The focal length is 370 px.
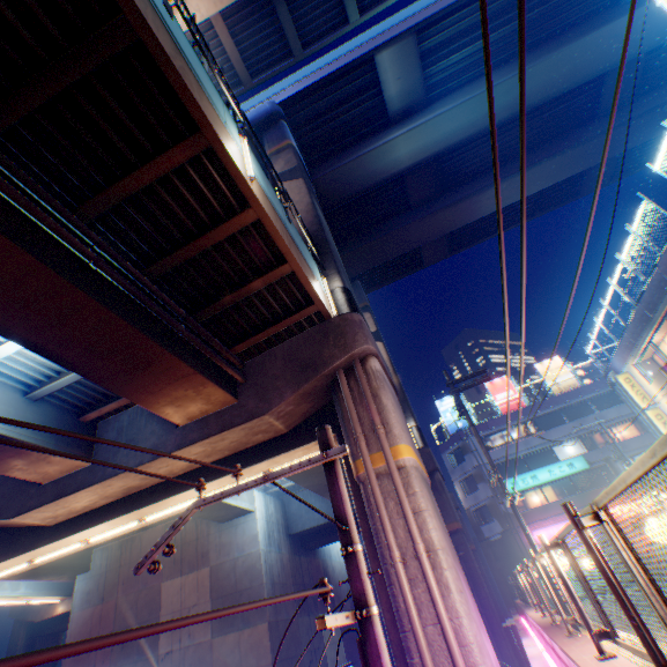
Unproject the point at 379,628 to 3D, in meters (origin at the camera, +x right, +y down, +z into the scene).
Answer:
(0.43, 2.74, 3.37)

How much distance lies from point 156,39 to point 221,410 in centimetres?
854

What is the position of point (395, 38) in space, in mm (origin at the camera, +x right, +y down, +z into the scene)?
(3347, -15866, 20502)

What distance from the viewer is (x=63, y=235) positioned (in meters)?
6.46

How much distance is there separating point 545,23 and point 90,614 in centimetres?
4184

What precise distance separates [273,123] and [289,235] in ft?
47.5

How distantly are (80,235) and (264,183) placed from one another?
427cm

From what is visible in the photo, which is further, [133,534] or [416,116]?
[416,116]

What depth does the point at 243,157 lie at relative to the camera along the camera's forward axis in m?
8.26

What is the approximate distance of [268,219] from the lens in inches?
328

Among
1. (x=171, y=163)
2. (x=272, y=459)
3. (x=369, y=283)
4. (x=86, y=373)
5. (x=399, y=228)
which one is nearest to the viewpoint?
(x=171, y=163)

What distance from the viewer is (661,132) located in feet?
90.3

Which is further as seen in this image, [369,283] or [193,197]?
[369,283]

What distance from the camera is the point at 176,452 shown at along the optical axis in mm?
10713

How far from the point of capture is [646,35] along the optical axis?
22183mm

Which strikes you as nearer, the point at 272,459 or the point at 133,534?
the point at 272,459

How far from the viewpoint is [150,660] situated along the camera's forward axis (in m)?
17.3

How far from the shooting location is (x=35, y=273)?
634cm

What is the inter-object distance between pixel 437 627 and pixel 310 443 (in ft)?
17.4

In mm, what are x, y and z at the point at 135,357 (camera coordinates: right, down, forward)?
(-4625, 577, 8513)

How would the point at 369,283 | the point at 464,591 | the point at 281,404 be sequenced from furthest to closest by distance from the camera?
1. the point at 369,283
2. the point at 281,404
3. the point at 464,591

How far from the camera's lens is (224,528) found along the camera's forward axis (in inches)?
771

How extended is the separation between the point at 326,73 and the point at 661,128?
24.5m
